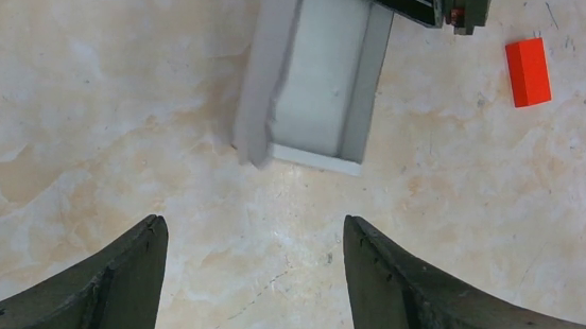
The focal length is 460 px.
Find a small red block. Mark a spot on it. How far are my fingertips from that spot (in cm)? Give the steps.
Where the fingertips would meet: pixel (253, 228), depth ≈ 14.9 cm
Small red block: pixel (526, 52), depth ≈ 34.8 cm
Ahead = object depth - fingertip depth = 34.8 - 14.9 = 19.9 cm
Right of the fingertips ≈ 20.8 cm
Down from the fingertips ≈ -10.8 cm
Straight-line distance = sqrt(ahead^2 + right^2 + down^2) = sqrt(19.9^2 + 20.8^2 + (-10.8)^2) = 30.7 cm
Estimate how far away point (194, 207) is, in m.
0.287
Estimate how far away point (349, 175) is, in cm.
31.9
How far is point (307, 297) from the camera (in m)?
0.312
